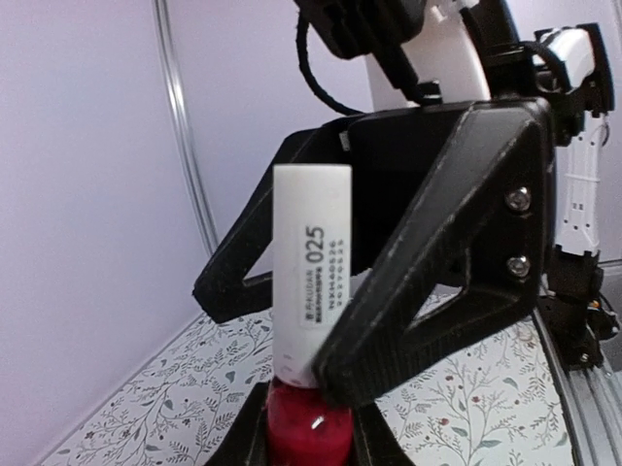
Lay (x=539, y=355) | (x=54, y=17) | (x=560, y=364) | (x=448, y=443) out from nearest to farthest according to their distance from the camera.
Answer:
(x=448, y=443)
(x=560, y=364)
(x=539, y=355)
(x=54, y=17)

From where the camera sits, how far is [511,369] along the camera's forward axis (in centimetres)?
38.5

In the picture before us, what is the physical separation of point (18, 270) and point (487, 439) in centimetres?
69.9

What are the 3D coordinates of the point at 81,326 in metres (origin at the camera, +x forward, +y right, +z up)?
(0.484, -0.407, -0.176)

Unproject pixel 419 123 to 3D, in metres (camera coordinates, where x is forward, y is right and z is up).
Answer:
(0.099, 0.036, 0.034)

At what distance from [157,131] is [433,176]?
773 millimetres

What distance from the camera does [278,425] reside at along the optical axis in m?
0.06

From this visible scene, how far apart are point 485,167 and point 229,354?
1.982 ft

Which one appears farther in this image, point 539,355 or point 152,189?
point 152,189

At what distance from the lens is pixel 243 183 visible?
77.4cm

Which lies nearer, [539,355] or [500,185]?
[500,185]

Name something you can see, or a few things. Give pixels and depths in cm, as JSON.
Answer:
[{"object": "tall white cap", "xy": [311, 272], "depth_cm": 5.9}, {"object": "small red polish bottle", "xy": [307, 427], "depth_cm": 6.0}]

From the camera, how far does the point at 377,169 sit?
12.0cm

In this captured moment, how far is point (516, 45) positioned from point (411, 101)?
0.08 metres

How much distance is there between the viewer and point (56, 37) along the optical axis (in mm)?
432

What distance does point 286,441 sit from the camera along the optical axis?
6.0 cm

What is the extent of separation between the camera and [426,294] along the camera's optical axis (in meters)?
0.06

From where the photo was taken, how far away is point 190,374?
0.54 m
